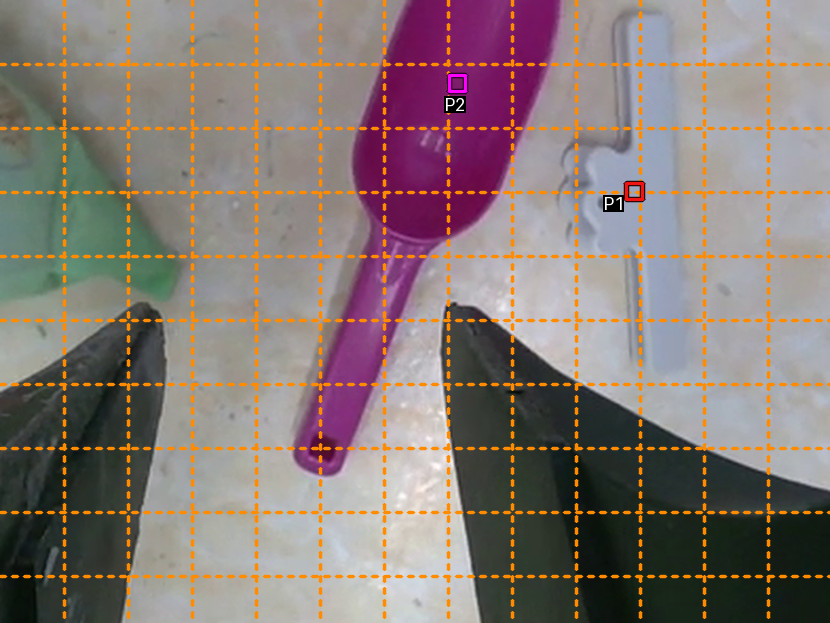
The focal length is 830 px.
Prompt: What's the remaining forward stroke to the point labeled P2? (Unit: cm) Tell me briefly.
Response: Around 15.9 centimetres forward.

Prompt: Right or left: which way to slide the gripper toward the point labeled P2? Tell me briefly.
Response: Right, judging by the image.

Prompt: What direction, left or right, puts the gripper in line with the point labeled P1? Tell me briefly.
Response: Right, no doubt.

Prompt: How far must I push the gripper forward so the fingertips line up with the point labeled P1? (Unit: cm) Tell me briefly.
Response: It's 14.1 centimetres.

